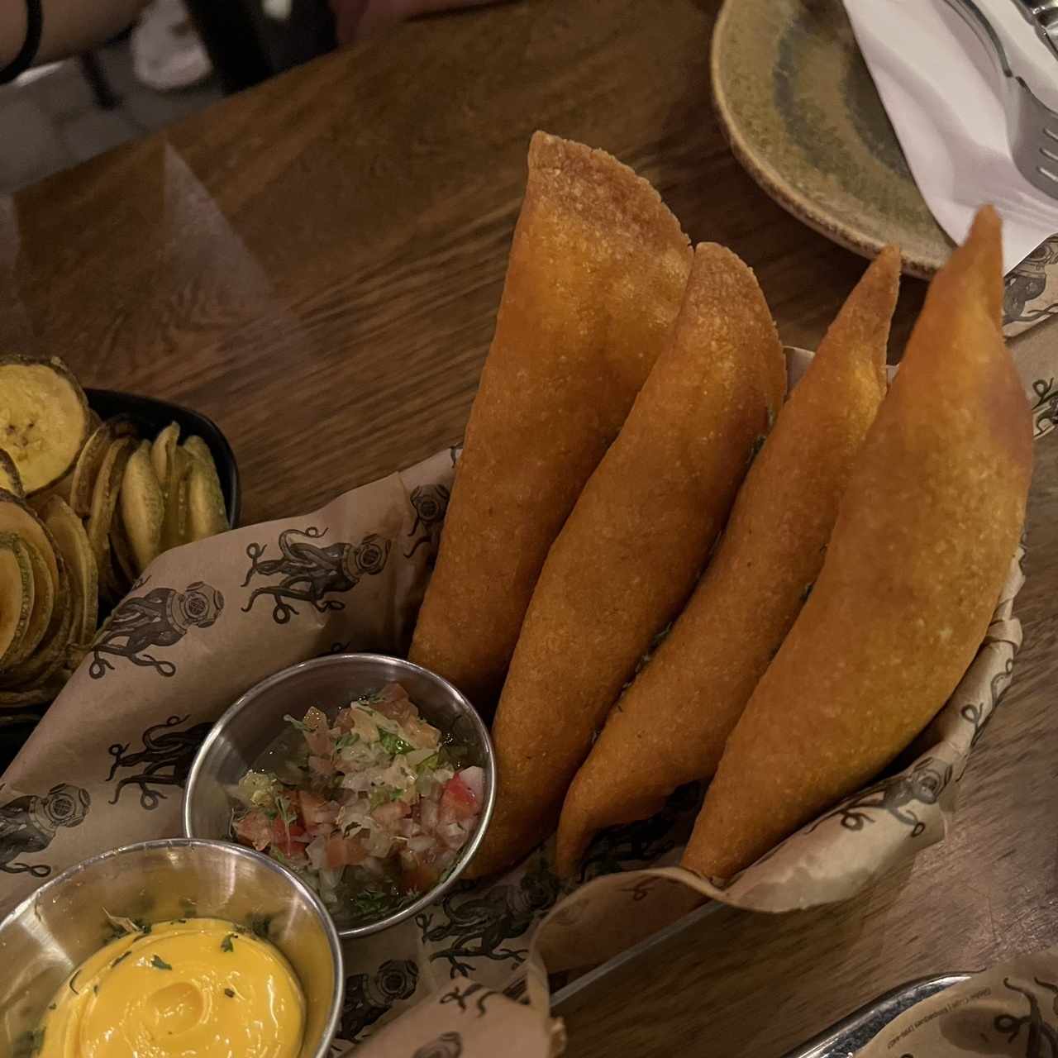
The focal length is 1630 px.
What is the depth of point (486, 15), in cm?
53.8
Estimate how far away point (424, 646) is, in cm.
37.0
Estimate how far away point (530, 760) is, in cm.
35.1
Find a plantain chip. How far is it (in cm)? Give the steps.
Position in the image: (75, 566)
Endpoints: (59, 496), (90, 640)
Size in the image = √((90 − 59)² + (640 − 496)²) = 147 px
Real size ≈ 3.4 cm
Depth = focal length × real size ÷ size in the image = 1630 × 3.4 ÷ 147 = 37.7 cm
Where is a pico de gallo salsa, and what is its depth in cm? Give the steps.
Position in the image: (363, 804)
Endpoints: (231, 821), (482, 789)
Size in the image = √((482 − 231)² + (821 − 789)²) = 253 px
Real size ≈ 5.5 cm
Depth = focal length × real size ÷ size in the image = 1630 × 5.5 ÷ 253 = 35.4 cm
